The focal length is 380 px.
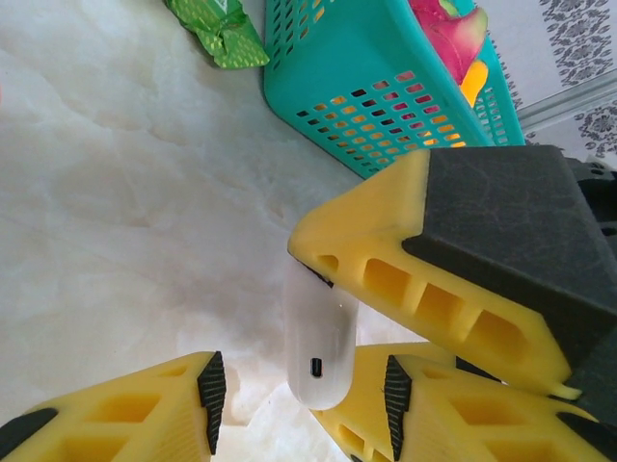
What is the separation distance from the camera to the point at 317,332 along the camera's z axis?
0.323ft

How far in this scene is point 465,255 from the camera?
0.06 metres

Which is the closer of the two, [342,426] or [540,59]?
[342,426]

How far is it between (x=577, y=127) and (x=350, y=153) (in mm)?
615

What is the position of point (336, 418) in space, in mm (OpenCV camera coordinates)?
(12, 63, 129)

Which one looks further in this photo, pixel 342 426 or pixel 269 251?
pixel 269 251

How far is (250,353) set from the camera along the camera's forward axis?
0.580 feet

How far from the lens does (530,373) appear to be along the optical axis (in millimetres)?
68

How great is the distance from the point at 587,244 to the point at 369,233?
3.6 cm

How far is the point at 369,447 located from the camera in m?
0.12

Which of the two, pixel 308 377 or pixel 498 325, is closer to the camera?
pixel 498 325

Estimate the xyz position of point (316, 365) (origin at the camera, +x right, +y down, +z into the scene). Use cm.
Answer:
(0.4, 3.6, 10.3)

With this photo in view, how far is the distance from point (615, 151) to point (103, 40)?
2.516 feet

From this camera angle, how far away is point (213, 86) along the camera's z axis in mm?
208

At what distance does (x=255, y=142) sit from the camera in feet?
0.73

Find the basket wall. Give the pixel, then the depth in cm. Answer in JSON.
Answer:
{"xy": [386, 96], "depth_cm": 20.5}

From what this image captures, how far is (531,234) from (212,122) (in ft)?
0.56

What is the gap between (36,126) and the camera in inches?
5.17
